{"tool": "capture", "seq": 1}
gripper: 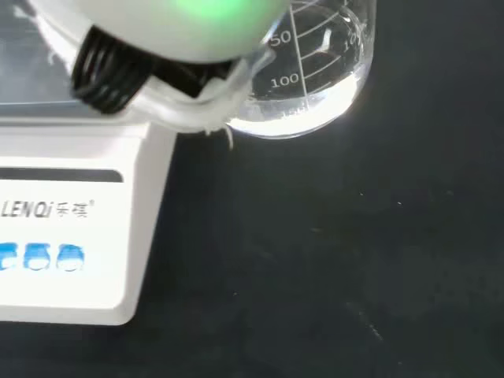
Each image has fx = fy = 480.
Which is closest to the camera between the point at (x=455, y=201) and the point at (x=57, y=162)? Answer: point at (x=57, y=162)
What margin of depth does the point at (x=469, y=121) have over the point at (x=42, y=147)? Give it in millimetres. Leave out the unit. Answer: 54
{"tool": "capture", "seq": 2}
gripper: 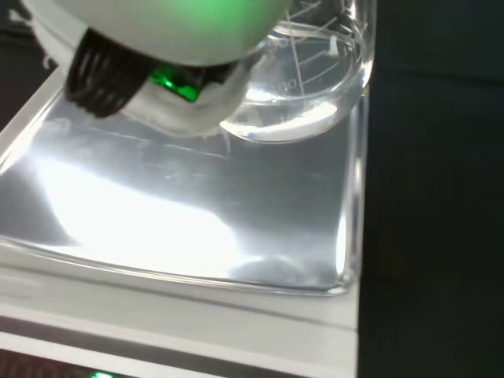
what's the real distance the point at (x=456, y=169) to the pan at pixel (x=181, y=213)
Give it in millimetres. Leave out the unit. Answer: 155
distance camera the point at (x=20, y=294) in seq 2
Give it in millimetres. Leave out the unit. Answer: 210
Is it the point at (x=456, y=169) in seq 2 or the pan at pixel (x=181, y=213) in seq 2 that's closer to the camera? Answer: pan at pixel (x=181, y=213) in seq 2
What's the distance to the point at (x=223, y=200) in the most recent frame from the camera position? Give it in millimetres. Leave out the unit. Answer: 233
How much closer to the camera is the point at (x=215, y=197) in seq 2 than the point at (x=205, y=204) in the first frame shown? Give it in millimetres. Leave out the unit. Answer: 51
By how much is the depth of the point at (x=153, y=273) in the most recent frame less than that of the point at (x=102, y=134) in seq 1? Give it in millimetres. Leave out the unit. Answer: 38
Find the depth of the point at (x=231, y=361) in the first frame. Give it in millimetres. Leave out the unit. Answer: 249
